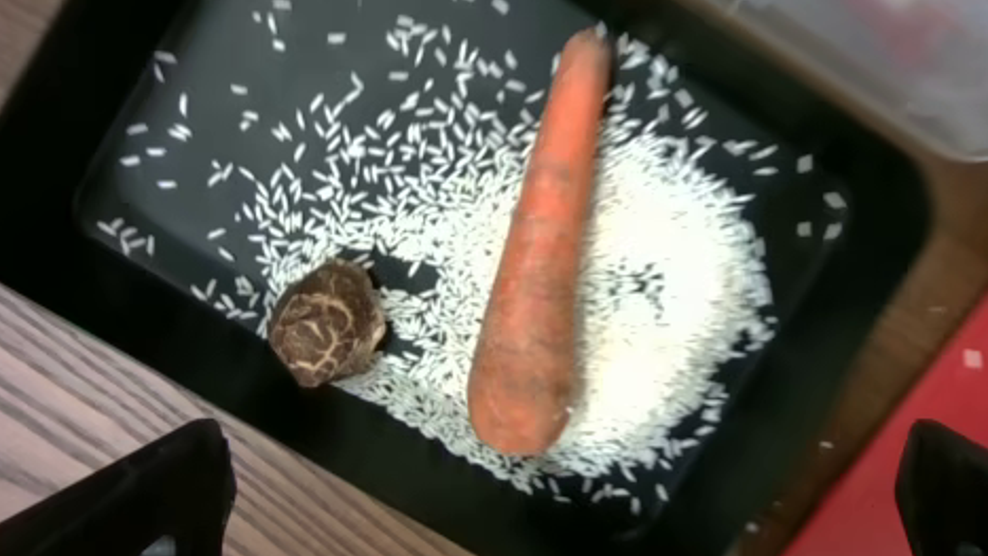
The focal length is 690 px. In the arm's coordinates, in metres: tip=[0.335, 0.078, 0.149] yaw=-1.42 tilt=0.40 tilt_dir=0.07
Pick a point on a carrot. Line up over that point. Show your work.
Carrot: pixel (523, 373)
Spot straight below the gripper: (553, 291)
Offset right in the image: about -0.010 m
Offset up in the image: about -0.025 m
Image right, in the arm's axes = (cos(yaw), sin(yaw)) = (cos(-1.42), sin(-1.42)) = (0.150, -0.989)
Image up, in the arm's axes = (-sin(yaw), cos(yaw)) = (0.989, 0.150)
Move = offset right * image right + offset up * image up = -0.010 * (0.150, -0.989) + (-0.025) * (0.989, 0.150) = (-0.026, 0.006) m
Target = tip + move = (0.335, 0.078) + (-0.026, 0.006) = (0.309, 0.084) m
Length of the move = sqrt((-0.026)^2 + 0.006^2) = 0.027 m
Already lined up (within 0.02 m)? 0.027 >= 0.02, so no
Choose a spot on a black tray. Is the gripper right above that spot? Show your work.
Black tray: pixel (34, 193)
Spot straight below the gripper: (553, 291)
Offset right in the image: about -0.173 m
Offset up in the image: about 0.031 m
Image right, in the arm's axes = (cos(yaw), sin(yaw)) = (cos(-1.42), sin(-1.42)) = (0.150, -0.989)
Image up, in the arm's axes = (-sin(yaw), cos(yaw)) = (0.989, 0.150)
Move = offset right * image right + offset up * image up = -0.173 * (0.150, -0.989) + 0.031 * (0.989, 0.150) = (0.005, 0.176) m
Target = tip + move = (0.335, 0.078) + (0.005, 0.176) = (0.340, 0.254) m
Length of the move = sqrt(0.005^2 + 0.176^2) = 0.176 m
Lined up (within 0.02 m)? 0.176 >= 0.02, so no
